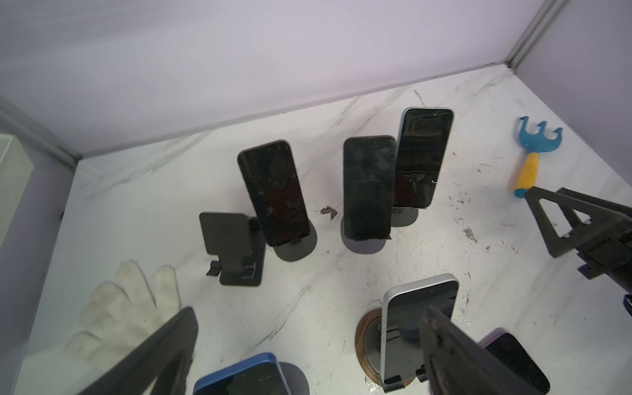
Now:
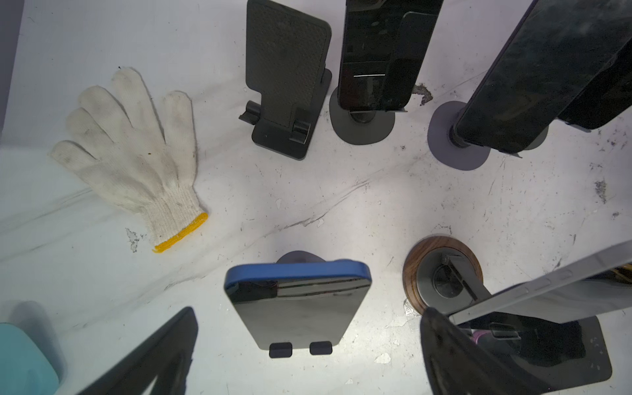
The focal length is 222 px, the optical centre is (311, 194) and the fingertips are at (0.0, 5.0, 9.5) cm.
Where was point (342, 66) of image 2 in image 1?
[261, 226]
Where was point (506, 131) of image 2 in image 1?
[371, 227]
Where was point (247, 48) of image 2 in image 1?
[203, 236]
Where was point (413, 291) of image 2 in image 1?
[367, 366]
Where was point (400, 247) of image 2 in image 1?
[348, 330]
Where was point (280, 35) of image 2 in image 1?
[220, 226]
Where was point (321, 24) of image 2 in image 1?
[240, 214]
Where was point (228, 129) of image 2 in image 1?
[203, 280]
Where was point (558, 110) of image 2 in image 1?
[389, 209]
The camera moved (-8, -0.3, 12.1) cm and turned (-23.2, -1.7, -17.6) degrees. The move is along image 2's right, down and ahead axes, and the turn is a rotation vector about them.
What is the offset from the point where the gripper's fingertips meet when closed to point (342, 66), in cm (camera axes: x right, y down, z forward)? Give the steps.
In image 1: (261, 226)
Lens distortion: small
With the camera's turn undone = (261, 226) rotated by (23.2, 1.7, 17.6) degrees = (273, 120)
Parallax in x = 273 − 342 = -69 px
Pixels from centre = 273 − 311 = -38 px
Depth = (focal length × move right − pixels from centre × move ahead) / parallax = (222 × (-8) − (-38) × 12.1) / (-69) = (-1776 − (-459.8)) / (-69) = -1316.2 / (-69) = 19.1 cm
Right of the camera ≈ 2.7 cm
Down from the camera ≈ -10.3 cm
Offset = (right, down, depth) − fingertips = (2.7, -10.3, 19.1) − (0.0, 5.0, 9.5) = (2.7, -15.3, 9.6) cm
Between the fingers? no
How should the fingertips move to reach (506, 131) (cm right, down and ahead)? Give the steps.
In image 1: (371, 227)
Lens distortion: small
With the camera's turn undone = (371, 227) rotated by (23.2, 1.7, 17.6) degrees = (379, 155)
Parallax in x = 379 − 506 = -127 px
Pixels from centre = 379 − 311 = 68 px
Depth = (focal length × move right − pixels from centre × move ahead) / parallax = (222 × (-8) − 68 × 12.1) / (-127) = (-1776 − 822.8) / (-127) = -2598.8 / (-127) = 20.5 cm
Right of the camera ≈ 18.0 cm
Down from the camera ≈ -5.5 cm
Offset = (right, down, depth) − fingertips = (18.0, -5.5, 20.5) − (0.0, 5.0, 9.5) = (18.0, -10.5, 11.0) cm
Between the fingers? no
